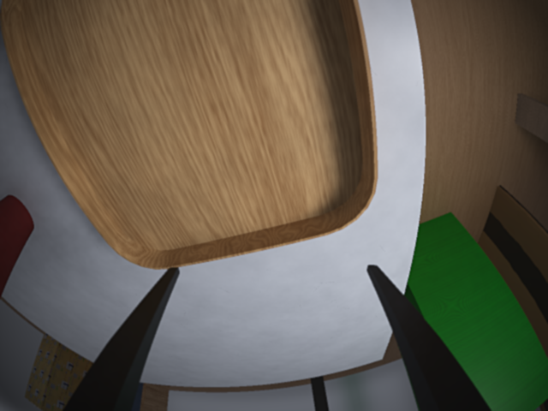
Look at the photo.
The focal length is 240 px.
Q: what is distance of the tray @ (200, 119) to the camera
A: 149 mm
Q: Between the spot at (467, 310) and the spot at (250, 220), what's closest to the camera?
A: the spot at (250, 220)
Q: Estimate the true distance between the spot at (467, 310) and the tray @ (200, 119).
A: 1107 mm
Q: Compute the depth of the spot at (172, 371) in camera coordinates.
A: 517 mm
Q: The spot at (494, 196): less than 660 mm from camera?
A: no
Q: In this picture, how far from the camera is the spot at (152, 219)?
A: 195 mm
